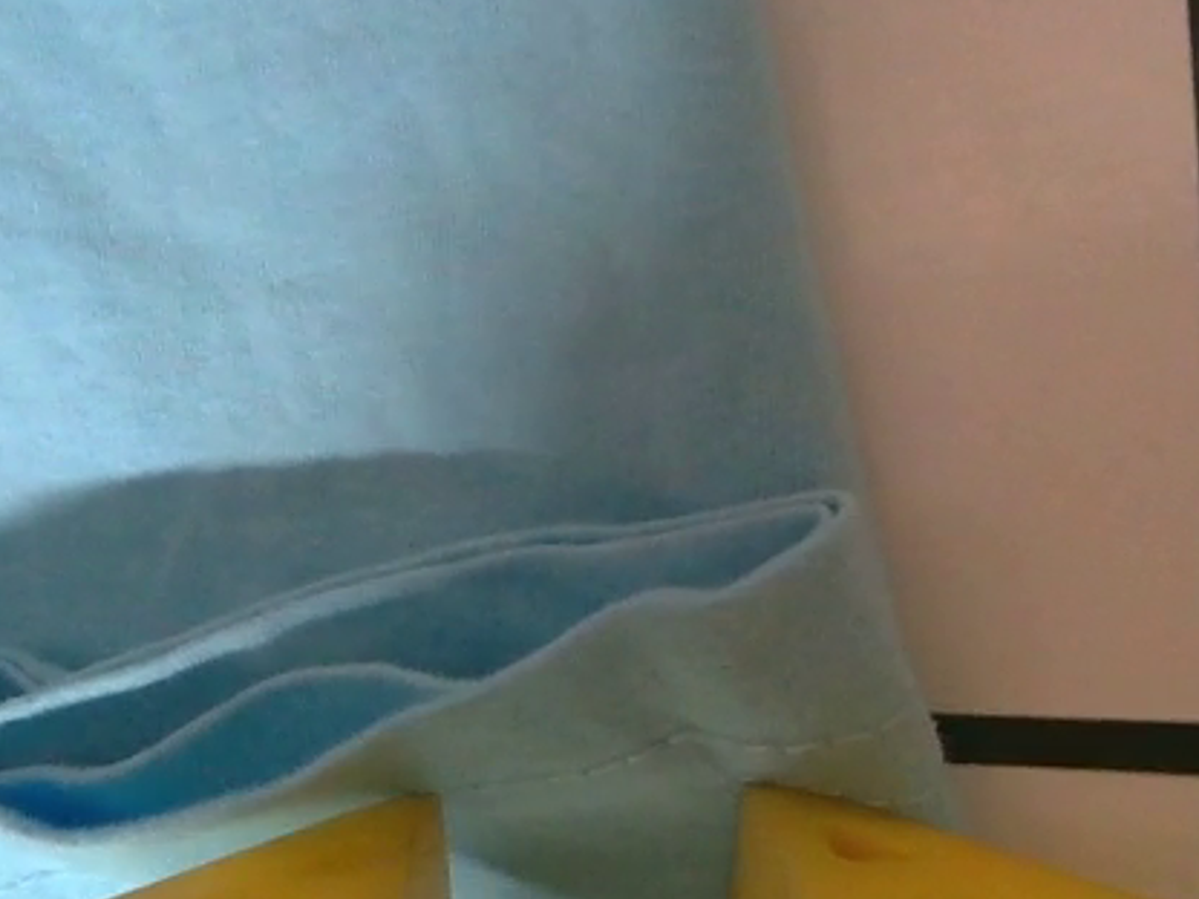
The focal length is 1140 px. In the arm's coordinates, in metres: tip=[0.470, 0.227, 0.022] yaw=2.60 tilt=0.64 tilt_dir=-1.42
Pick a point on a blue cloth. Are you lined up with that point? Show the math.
Blue cloth: pixel (240, 355)
Going straight down, the gripper lands at: (604, 845)
Error right in the image: about -0.035 m
Error up in the image: about 0.043 m
Image right, in the arm's axes = (cos(yaw), sin(yaw)) = (cos(2.60), sin(2.60)) = (-0.857, 0.516)
Image up, in the arm's axes = (-sin(yaw), cos(yaw)) = (-0.516, -0.857)
Move = error right * image right + error up * image up = -0.035 * (-0.857, 0.516) + 0.043 * (-0.516, -0.857) = (0.008, -0.055) m
Target = tip + move = (0.470, 0.227) + (0.008, -0.055) = (0.478, 0.172) m
Length of the move = sqrt(0.008^2 + (-0.055)^2) = 0.056 m
Lined up (within 0.02 m)? 0.056 >= 0.02, so no
